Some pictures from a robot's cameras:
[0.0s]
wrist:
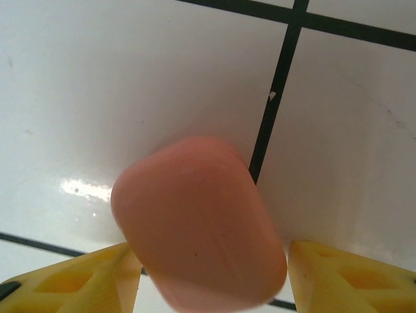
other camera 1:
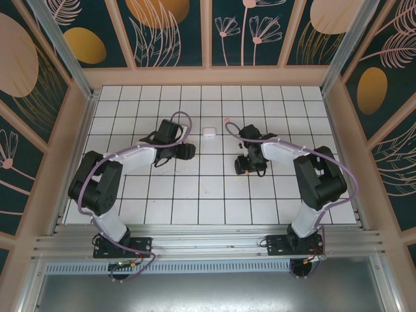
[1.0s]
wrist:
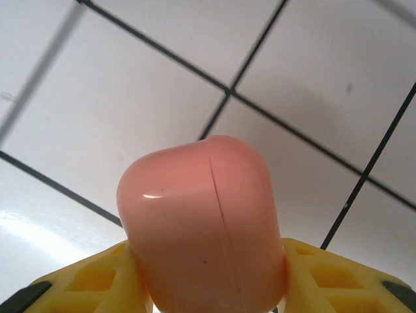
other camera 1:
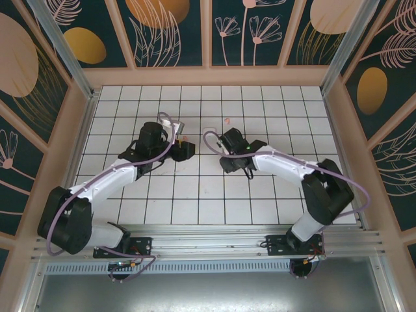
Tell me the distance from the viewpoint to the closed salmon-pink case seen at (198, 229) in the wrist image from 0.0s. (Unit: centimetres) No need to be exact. It's roughly 7 cm from the lens.
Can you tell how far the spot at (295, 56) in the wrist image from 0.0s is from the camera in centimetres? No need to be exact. About 8 cm.
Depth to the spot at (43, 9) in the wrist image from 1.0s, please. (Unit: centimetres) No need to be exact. Its depth is about 15 cm.
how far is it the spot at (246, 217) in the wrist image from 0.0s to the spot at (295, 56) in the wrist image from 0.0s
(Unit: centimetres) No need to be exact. They're about 5 cm apart.
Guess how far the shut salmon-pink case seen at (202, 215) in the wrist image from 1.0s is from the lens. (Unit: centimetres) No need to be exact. It's about 6 cm away.
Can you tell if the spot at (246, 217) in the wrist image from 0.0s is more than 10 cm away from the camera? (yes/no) no
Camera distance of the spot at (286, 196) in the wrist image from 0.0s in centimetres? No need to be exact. It's about 9 cm away.
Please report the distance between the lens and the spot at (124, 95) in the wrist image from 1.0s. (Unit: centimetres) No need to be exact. Depth: 15 cm.
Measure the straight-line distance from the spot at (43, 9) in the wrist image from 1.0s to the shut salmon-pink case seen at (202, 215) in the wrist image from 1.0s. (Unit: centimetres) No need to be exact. I'd say 16 cm.
